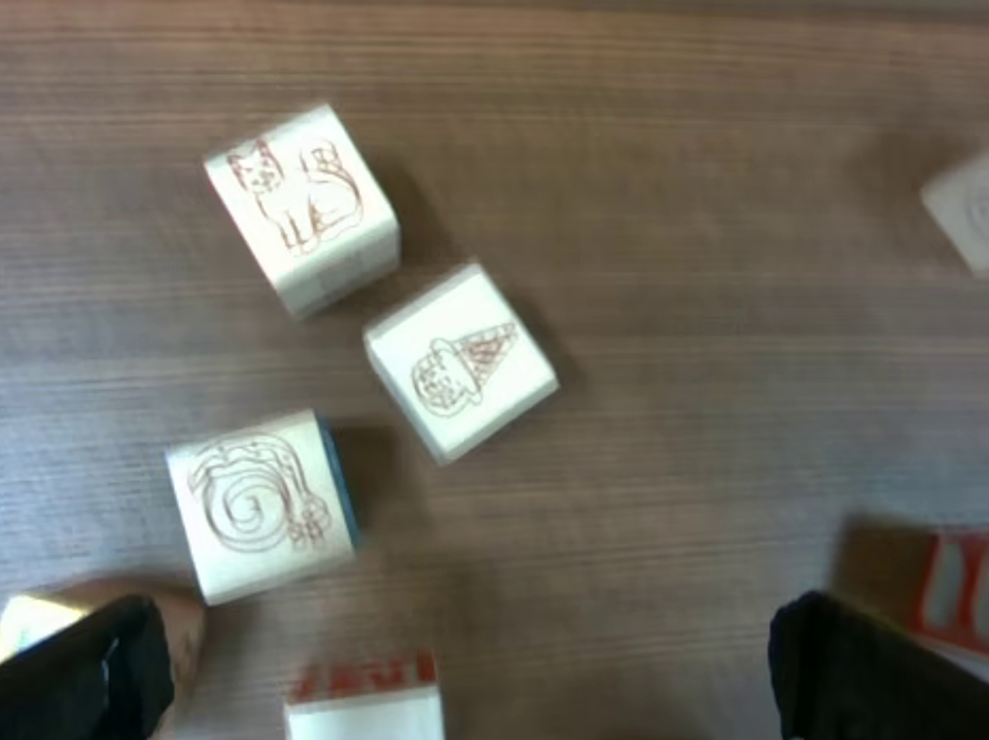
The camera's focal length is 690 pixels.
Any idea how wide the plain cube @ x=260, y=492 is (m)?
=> 0.031 m.
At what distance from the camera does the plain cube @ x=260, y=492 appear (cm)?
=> 13.6 cm.
